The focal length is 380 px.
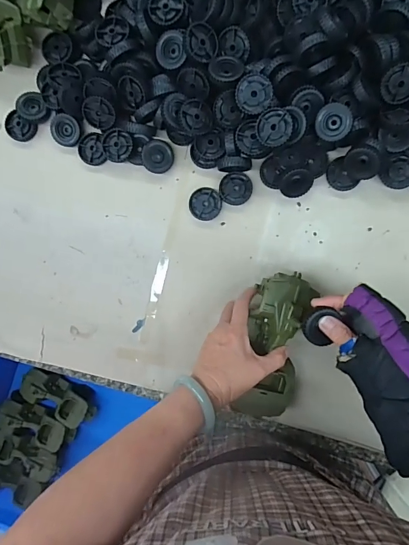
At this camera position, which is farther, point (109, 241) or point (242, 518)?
point (109, 241)

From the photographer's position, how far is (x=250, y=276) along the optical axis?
52.1cm

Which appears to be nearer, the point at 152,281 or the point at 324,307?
the point at 324,307

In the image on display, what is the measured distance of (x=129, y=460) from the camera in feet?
1.113

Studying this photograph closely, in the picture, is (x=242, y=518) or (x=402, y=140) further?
(x=402, y=140)

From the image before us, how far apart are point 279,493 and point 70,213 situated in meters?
0.442

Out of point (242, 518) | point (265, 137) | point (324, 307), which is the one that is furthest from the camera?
point (265, 137)

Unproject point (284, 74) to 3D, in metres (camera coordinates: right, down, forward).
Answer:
(0.096, -0.236, 0.449)

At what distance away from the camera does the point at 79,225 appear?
0.549 m

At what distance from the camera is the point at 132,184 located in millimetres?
536

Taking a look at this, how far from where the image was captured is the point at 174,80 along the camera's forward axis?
0.486 meters

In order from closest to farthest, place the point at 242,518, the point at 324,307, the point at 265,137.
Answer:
the point at 242,518, the point at 324,307, the point at 265,137

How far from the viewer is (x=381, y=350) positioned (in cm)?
36.0

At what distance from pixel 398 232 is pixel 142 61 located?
40.2cm

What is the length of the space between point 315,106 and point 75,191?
0.343m

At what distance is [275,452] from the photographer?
1.355ft

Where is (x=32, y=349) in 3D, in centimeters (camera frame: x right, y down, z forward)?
(-25.5, 11.4, 55.9)

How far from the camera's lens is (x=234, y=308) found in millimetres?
471

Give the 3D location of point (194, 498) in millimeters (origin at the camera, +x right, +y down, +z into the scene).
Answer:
(-8, 178, 297)

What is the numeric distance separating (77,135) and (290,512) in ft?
1.680

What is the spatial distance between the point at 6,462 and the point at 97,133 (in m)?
0.845

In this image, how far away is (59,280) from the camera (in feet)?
1.819

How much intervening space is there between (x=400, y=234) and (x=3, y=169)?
1.856ft
